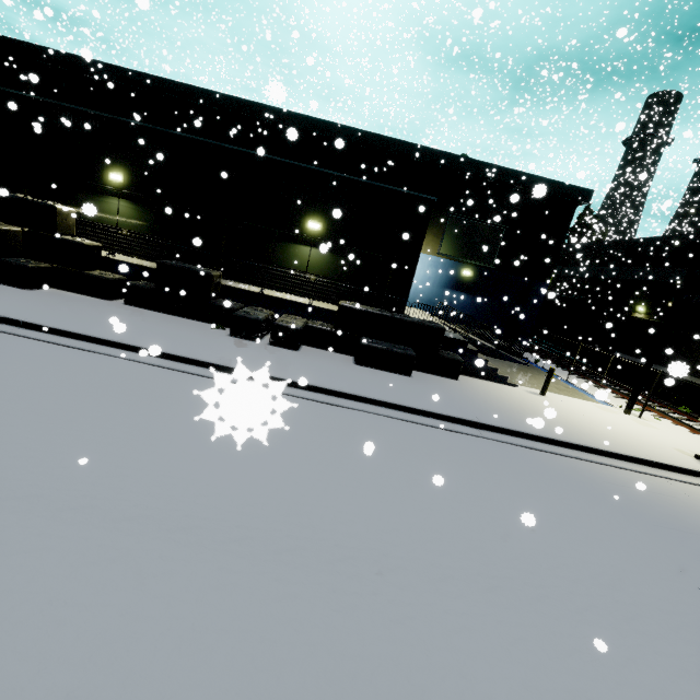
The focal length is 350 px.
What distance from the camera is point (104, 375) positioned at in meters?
7.53

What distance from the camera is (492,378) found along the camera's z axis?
46.4ft

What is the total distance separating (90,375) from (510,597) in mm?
8454

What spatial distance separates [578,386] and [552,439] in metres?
10.4

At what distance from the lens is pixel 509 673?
3.45 metres

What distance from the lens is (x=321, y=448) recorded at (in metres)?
6.69

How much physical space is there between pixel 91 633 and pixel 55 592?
1.96 feet

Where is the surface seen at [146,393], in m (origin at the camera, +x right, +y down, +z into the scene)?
(-4.20, 0.89, 7.21)

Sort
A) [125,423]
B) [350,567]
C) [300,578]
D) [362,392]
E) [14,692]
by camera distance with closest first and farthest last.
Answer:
[14,692], [300,578], [350,567], [125,423], [362,392]

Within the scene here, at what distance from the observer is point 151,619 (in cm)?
318

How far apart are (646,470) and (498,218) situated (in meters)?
8.08

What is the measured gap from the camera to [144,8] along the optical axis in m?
2.12

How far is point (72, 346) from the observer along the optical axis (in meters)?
8.48

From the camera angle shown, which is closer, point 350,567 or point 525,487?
point 350,567

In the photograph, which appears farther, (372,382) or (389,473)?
(372,382)

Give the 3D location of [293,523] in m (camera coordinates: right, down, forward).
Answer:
(-0.76, 2.33, 4.71)

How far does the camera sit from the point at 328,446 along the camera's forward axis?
6840mm

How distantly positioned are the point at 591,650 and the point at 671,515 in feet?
17.6

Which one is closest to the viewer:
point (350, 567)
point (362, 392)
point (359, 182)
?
point (350, 567)

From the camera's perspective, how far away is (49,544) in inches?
143

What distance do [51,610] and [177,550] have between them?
1.09m

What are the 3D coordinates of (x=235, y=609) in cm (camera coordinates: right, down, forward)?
(-112, 255, 344)

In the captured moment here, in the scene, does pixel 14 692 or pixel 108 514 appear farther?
pixel 108 514
